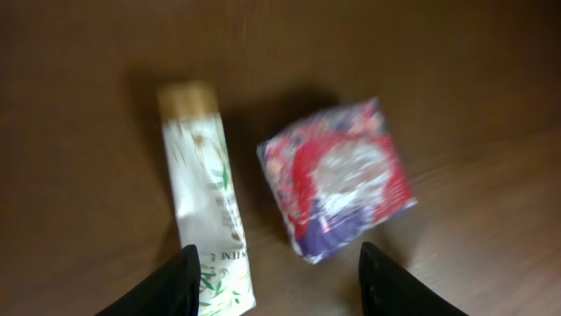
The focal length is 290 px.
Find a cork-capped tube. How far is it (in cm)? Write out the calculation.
Position in the image: (186, 97)
Endpoints: (160, 104), (214, 96)
Apparent size = √((214 - 160)² + (104 - 96)²) = 55 px
Actual size ≈ 4.3 cm
Distance from the camera = focal length · actual size / apparent size = 290 · 4.3 / 55 = 22.7 cm
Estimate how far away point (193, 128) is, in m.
0.217
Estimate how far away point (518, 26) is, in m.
0.447
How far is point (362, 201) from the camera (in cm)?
25.9
